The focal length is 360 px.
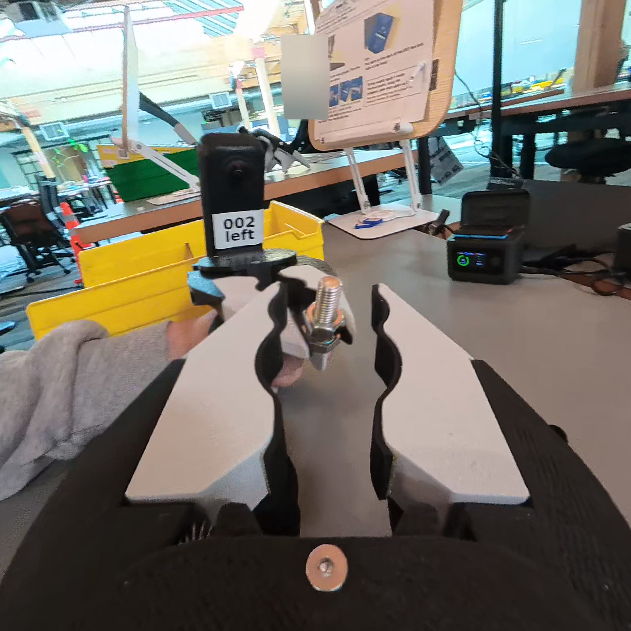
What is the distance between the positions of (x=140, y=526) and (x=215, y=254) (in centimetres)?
24.2

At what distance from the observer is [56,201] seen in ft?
14.596

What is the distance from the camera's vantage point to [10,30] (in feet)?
16.362

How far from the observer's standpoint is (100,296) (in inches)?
12.98

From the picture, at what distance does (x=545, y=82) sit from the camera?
3.793m

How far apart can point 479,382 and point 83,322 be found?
11.92 inches

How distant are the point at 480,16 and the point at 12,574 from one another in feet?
18.628

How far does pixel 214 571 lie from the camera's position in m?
0.050

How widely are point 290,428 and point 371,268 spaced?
308mm

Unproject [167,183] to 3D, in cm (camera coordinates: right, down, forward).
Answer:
(-43.9, -39.5, 110.1)

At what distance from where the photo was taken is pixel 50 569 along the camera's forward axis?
0.055 meters

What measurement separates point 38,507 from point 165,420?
0.257 m

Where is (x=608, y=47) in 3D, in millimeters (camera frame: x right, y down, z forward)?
(1789, -1633, 2124)

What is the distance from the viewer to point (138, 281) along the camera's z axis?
0.337 m

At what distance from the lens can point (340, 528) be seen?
7.53 inches

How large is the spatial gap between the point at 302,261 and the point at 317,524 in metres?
0.167

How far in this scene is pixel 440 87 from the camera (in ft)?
1.747

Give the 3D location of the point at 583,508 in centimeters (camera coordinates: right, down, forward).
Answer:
(4.5, 3.3, 5.9)
